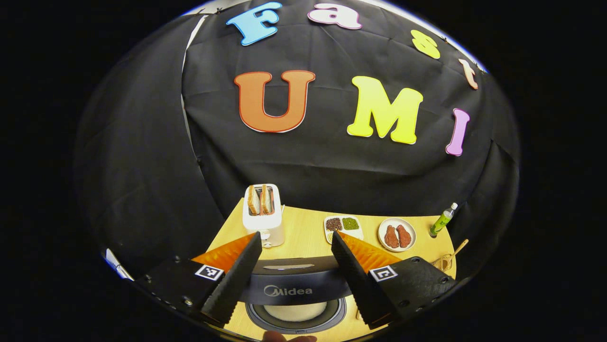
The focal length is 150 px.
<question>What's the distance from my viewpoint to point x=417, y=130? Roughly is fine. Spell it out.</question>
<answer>twenty inches</answer>
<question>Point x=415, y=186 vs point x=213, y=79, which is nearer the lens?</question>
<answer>point x=213, y=79</answer>
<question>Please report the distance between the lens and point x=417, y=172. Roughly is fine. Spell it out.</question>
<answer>twenty-four inches</answer>
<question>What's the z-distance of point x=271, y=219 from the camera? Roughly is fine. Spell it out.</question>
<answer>fifteen inches</answer>
